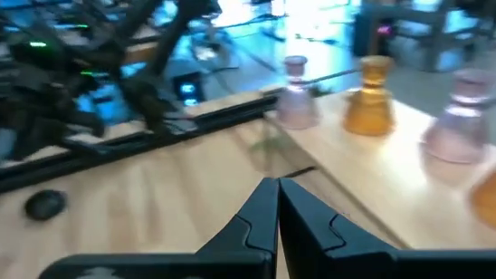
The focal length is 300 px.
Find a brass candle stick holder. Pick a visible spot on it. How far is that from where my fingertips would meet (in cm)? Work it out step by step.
Where the fingertips would meet: at (283, 193), depth ≈ 10.9 cm
Brass candle stick holder: at (369, 121), depth ≈ 38.8 cm
Ahead = object depth - fingertip depth = 38.8 - 10.9 = 27.9 cm
Right of the fingertips ≈ 14.2 cm
Down from the fingertips ≈ -4.6 cm
Distance = √(ahead² + right² + down²) = √(27.9² + 14.2² + (-4.6)²) = 31.6 cm
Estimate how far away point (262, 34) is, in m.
4.647
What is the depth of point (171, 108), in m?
0.679
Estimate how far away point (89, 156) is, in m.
0.641
